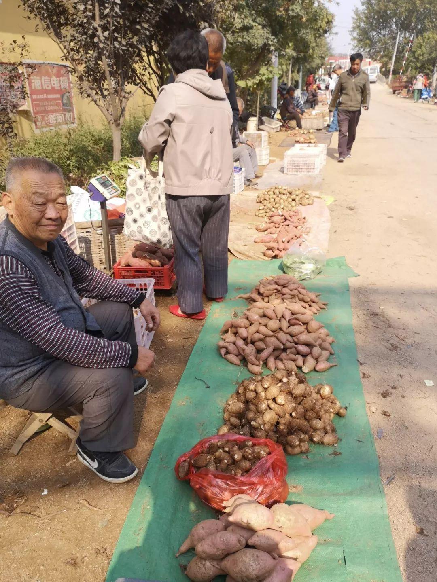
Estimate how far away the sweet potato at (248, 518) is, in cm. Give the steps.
Edges: (234, 509), (273, 523)
Real span ≈ 16.3 cm
Apparent span = sqrt((273 - 234)^2 + (523 - 509)^2) = 41 px
Focal length ≈ 420 px
Distance from the camera = focal length * real span / apparent span = 420 * 16.3 / 41 = 167.0 cm
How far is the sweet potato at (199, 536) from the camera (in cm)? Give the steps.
Edges: (175, 555), (225, 526)
Real span ≈ 23.3 cm
Apparent span = sqrt((225 - 175)^2 + (555 - 526)^2) = 58 px
Distance from the camera = focal length * real span / apparent span = 420 * 23.3 / 58 = 168.7 cm
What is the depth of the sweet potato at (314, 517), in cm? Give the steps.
Edges: (293, 503), (316, 528)
Real span ≈ 14.5 cm
Apparent span = sqrt((316 - 293)^2 + (528 - 503)^2) = 34 px
Distance from the camera = focal length * real span / apparent span = 420 * 14.5 / 34 = 179.1 cm
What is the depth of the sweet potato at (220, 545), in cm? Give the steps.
Edges: (196, 555), (240, 535)
Real span ≈ 18.3 cm
Apparent span = sqrt((240 - 196)^2 + (555 - 535)^2) = 48 px
Distance from the camera = focal length * real span / apparent span = 420 * 18.3 / 48 = 160.1 cm
